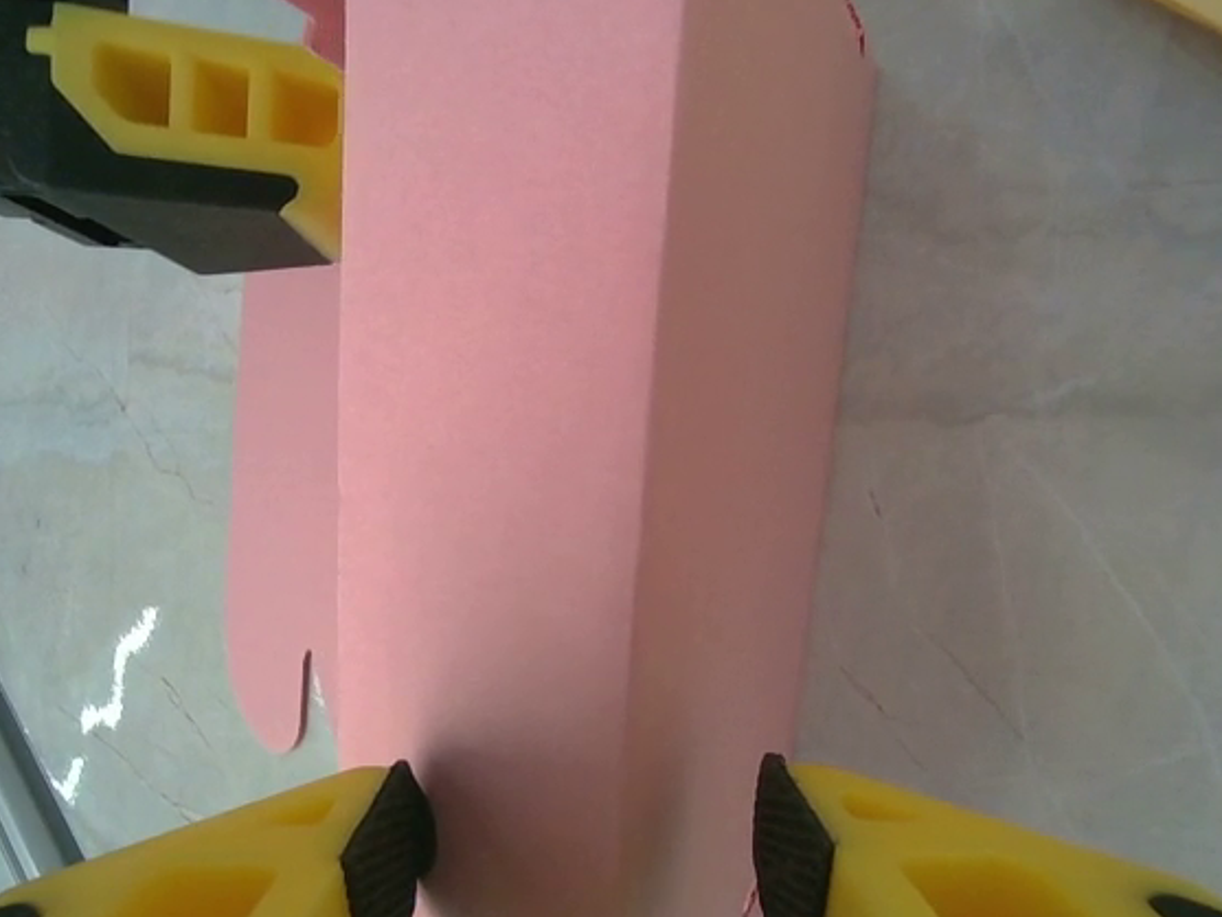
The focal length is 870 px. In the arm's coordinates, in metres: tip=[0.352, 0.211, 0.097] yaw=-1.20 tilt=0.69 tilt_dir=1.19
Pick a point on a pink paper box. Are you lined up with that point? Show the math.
Pink paper box: pixel (606, 154)
Where the gripper would land if lowered straight down: (587, 812)
Error right in the image ≈ 0.010 m
Error up in the image ≈ 0.065 m
Image right, in the arm's axes = (cos(yaw), sin(yaw)) = (cos(-1.20), sin(-1.20)) = (0.362, -0.932)
Image up, in the arm's axes = (-sin(yaw), cos(yaw)) = (0.932, 0.362)
Move = error right · image right + error up · image up = 0.010 · (0.362, -0.932) + 0.065 · (0.932, 0.362) = (0.064, 0.014) m
Target = tip + move = (0.352, 0.211) + (0.064, 0.014) = (0.416, 0.225) m
Length of the move = √(0.064² + 0.014²) = 0.066 m
Lined up (within 0.02 m)? 0.066 ≥ 0.02, so no
